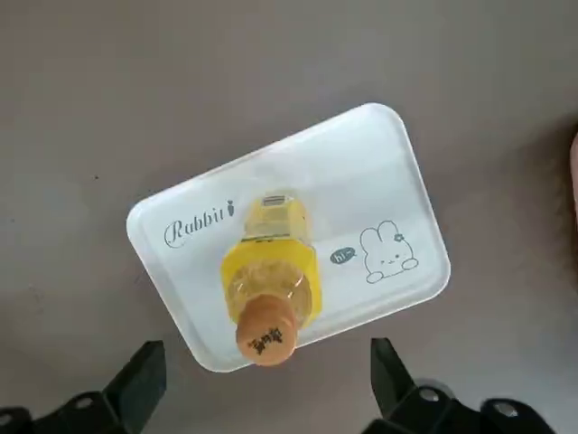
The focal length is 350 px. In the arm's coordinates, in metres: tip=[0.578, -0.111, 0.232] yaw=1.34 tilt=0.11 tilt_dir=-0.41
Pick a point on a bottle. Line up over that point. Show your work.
Bottle: pixel (269, 273)
Where the gripper would land: (272, 330)
Gap right in the picture ≈ -0.004 m
Gap up in the picture ≈ 0.017 m
Picture right, in the arm's axes = (cos(yaw), sin(yaw)) = (cos(1.34), sin(1.34)) = (0.229, 0.973)
Picture up, in the arm's axes = (-sin(yaw), cos(yaw)) = (-0.973, 0.229)
Move = gap right · picture right + gap up · picture up = -0.004 · (0.229, 0.973) + 0.017 · (-0.973, 0.229) = (-0.017, 0.000) m
Target = tip + move = (0.578, -0.111) + (-0.017, 0.000) = (0.561, -0.111) m
Length of the move = √((-0.017)² + 0.000²) = 0.017 m
Lined up before moving (within 0.02 m)? 0.017 < 0.02, so yes
